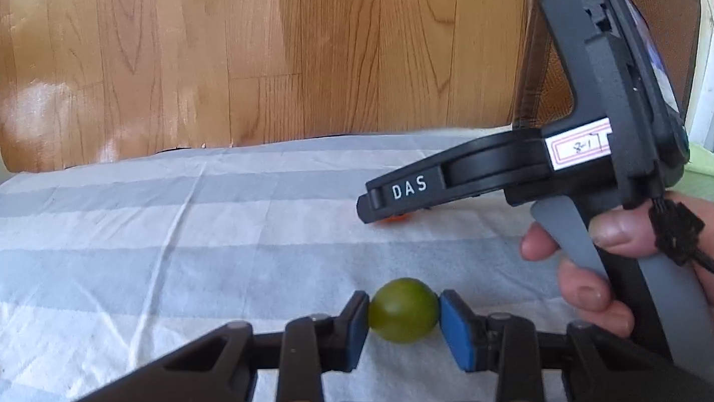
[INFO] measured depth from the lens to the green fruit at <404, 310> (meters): 0.144
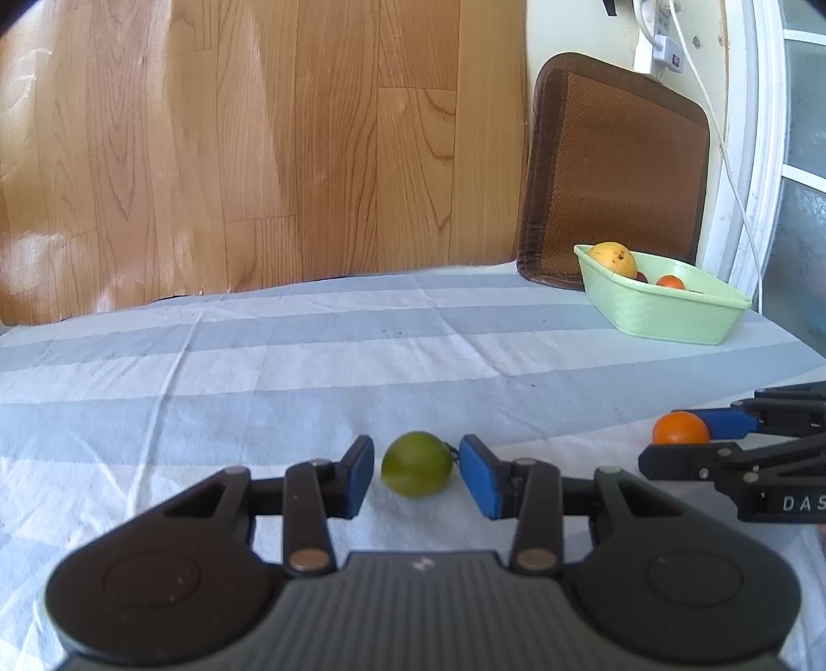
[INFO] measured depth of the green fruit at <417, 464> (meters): 0.149
